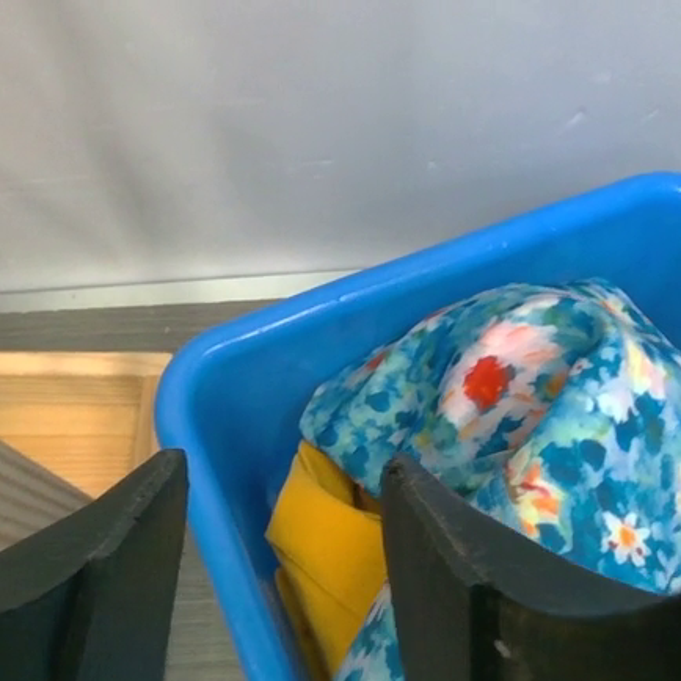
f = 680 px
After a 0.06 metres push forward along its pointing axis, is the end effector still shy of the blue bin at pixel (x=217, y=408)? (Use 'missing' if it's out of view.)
yes
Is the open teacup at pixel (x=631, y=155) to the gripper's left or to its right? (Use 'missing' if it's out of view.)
missing
